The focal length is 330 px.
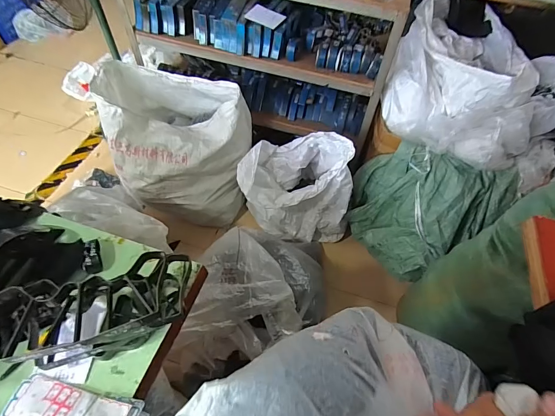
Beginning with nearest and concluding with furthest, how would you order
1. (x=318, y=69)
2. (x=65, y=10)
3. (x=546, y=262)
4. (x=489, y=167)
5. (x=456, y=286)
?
(x=546, y=262), (x=456, y=286), (x=489, y=167), (x=318, y=69), (x=65, y=10)

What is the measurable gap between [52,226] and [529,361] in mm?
994

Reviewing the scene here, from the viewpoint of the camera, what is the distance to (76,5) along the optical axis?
1522 millimetres

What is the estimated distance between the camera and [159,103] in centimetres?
158.9

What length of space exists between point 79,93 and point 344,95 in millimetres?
1704

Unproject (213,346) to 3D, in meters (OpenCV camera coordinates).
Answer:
(-0.236, 0.519, 1.254)

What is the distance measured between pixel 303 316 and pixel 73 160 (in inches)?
64.76

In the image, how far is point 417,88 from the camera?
1.192m

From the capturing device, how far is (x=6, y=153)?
2030mm

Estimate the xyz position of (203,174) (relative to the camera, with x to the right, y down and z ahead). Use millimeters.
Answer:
(-325, -148, 1490)

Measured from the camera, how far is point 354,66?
1240mm

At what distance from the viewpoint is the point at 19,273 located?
2.497ft

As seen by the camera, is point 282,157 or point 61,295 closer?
point 61,295

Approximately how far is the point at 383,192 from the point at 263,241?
0.544 metres

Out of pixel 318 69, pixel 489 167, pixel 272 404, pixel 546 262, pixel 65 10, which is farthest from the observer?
pixel 65 10

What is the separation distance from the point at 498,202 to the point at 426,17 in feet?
2.424

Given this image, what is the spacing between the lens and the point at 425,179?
1213mm

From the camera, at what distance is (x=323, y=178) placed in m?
1.284

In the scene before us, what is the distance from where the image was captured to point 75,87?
2140 mm

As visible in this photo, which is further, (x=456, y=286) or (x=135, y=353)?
(x=456, y=286)

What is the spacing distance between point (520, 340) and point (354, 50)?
1091mm

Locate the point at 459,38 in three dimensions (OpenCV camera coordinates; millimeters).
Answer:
(702, -653, 1232)

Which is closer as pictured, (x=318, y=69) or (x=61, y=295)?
(x=61, y=295)
